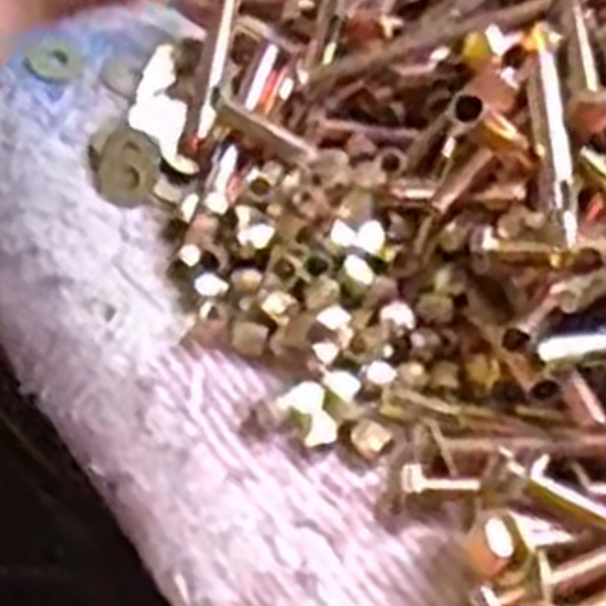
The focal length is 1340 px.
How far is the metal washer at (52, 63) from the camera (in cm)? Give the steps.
Edges: (23, 63), (82, 63)
Real size ≈ 2.6 cm
Apparent size = 82 − 23 = 59 px
Depth = focal length × real size / apparent size = 1340 × 2.6 / 59 = 59.1 cm
